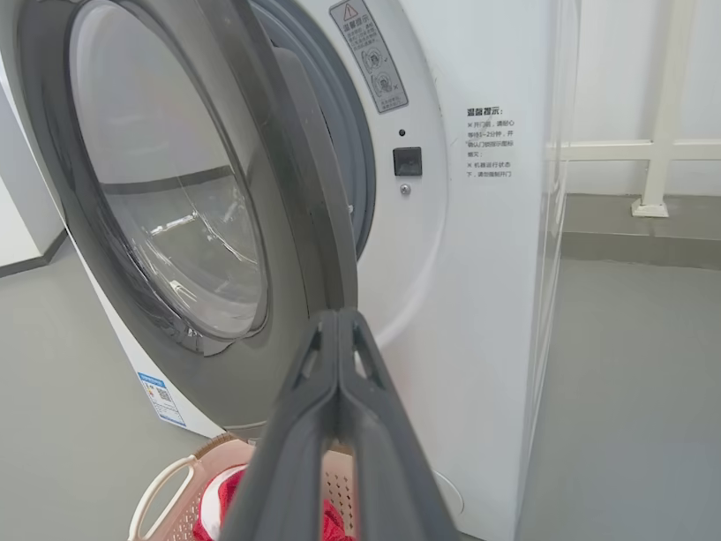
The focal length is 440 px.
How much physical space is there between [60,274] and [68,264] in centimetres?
8.2

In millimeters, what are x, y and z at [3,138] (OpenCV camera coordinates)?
(-1127, -417, 1235)

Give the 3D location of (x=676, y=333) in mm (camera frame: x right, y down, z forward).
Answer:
(543, 108, 778)

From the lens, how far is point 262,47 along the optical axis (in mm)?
164

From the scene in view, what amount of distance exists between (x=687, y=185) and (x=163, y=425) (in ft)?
4.071

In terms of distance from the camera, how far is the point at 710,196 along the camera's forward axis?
1040 millimetres

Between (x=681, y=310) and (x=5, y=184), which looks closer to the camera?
(x=681, y=310)

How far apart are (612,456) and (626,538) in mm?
111

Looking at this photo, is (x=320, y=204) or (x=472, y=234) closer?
(x=320, y=204)

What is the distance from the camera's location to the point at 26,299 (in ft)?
3.997

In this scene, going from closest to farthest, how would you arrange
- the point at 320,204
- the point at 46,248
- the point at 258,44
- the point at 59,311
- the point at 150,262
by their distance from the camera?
the point at 258,44, the point at 320,204, the point at 150,262, the point at 59,311, the point at 46,248

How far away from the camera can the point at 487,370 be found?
364mm

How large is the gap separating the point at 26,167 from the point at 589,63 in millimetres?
1642

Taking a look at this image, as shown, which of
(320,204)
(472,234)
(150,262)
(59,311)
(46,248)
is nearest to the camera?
(320,204)

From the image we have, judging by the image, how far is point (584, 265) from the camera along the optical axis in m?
0.983

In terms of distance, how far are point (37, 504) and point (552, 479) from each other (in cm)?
73.0

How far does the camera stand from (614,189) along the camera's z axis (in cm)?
104.7

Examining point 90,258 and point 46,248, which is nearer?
point 90,258

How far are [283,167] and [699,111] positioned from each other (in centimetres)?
109.1

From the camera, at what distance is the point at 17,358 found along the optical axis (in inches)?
37.41

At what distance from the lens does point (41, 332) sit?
1039 mm

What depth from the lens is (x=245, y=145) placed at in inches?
7.29

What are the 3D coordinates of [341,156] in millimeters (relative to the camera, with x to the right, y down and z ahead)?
(-14, -91, 342)
